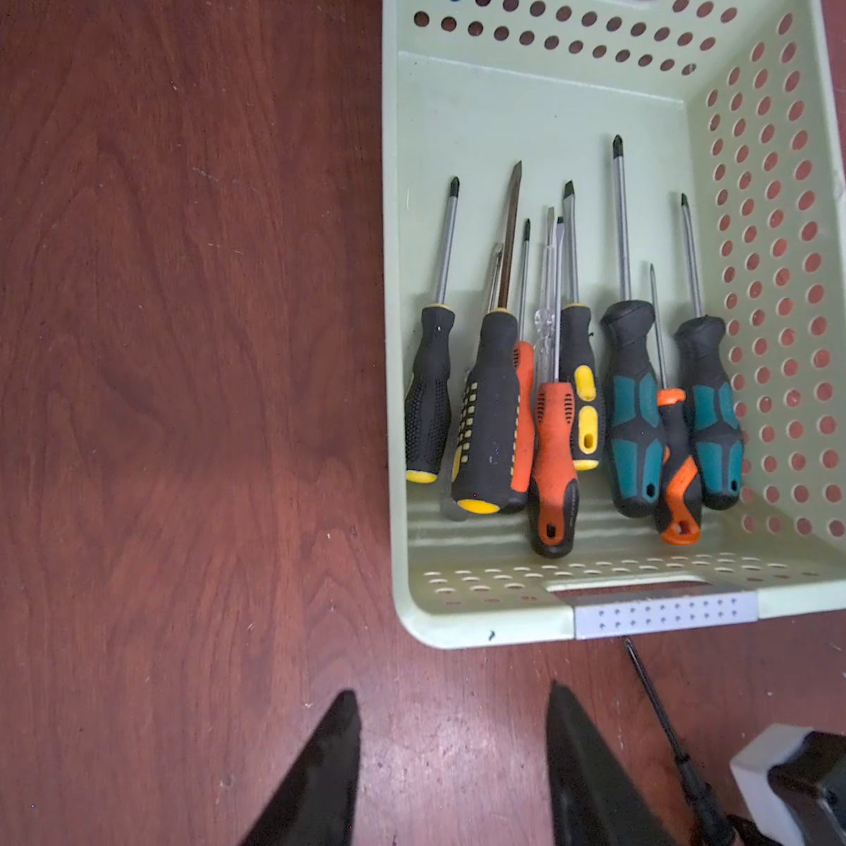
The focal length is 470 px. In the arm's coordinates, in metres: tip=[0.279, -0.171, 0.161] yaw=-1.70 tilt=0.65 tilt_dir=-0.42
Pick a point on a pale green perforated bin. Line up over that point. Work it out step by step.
Pale green perforated bin: at (512, 80)
Going straight down, the gripper lands at: (416, 617)
Gap right in the image: about 0.063 m
Gap up in the image: about 0.273 m
Image right, in the arm's axes = (cos(yaw), sin(yaw)) = (cos(-1.70), sin(-1.70)) = (-0.129, -0.992)
Image up, in the arm's axes = (-sin(yaw), cos(yaw)) = (0.992, -0.129)
Move = gap right * image right + gap up * image up = 0.063 * (-0.129, -0.992) + 0.273 * (0.992, -0.129) = (0.263, -0.098) m
Goal = tip + move = (0.279, -0.171) + (0.263, -0.098) = (0.542, -0.269) m
Length of the move = sqrt(0.263^2 + (-0.098)^2) = 0.281 m
Lined up to begin with (within 0.02 m)? 0.281 >= 0.02, so no
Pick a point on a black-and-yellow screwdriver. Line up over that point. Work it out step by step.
Black-and-yellow screwdriver: at (489, 424)
Going straight down, the gripper lands at: (416, 617)
Gap right in the image: about 0.037 m
Gap up in the image: about 0.070 m
Image right, in the arm's axes = (cos(yaw), sin(yaw)) = (cos(-1.70), sin(-1.70)) = (-0.129, -0.992)
Image up, in the arm's axes = (-sin(yaw), cos(yaw)) = (0.992, -0.129)
Move = gap right * image right + gap up * image up = 0.037 * (-0.129, -0.992) + 0.070 * (0.992, -0.129) = (0.065, -0.046) m
Goal = tip + move = (0.279, -0.171) + (0.065, -0.046) = (0.344, -0.217) m
Length of the move = sqrt(0.065^2 + (-0.046)^2) = 0.080 m
Lined up to begin with (within 0.02 m)? 0.080 >= 0.02, so no
